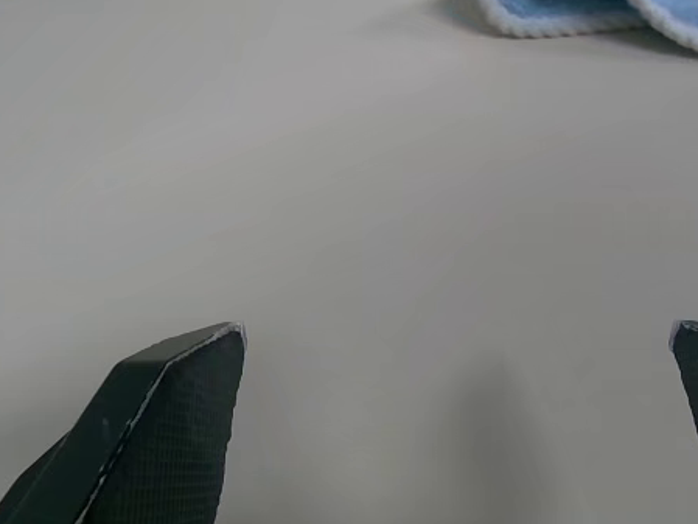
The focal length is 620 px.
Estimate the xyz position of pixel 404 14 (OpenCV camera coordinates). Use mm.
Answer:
(24, -107, 268)

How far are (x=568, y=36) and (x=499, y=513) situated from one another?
0.197 meters

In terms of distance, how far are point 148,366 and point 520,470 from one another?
0.085 metres

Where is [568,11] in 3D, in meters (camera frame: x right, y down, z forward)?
(0.089, -0.102, 0.247)

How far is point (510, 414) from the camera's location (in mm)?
137

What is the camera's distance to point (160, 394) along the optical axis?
72 mm

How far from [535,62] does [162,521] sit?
8.59 inches

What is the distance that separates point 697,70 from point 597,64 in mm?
37

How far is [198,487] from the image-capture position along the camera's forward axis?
0.079 meters

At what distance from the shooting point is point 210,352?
88 millimetres

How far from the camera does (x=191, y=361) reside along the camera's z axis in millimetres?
82

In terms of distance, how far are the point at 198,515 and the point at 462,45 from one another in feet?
0.717

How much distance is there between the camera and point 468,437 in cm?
13.5

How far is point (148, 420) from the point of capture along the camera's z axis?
2.69 inches

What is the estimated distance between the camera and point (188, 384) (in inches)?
3.13

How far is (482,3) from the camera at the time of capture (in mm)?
255

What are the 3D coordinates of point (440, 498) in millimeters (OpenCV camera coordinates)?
(19, 49, 124)
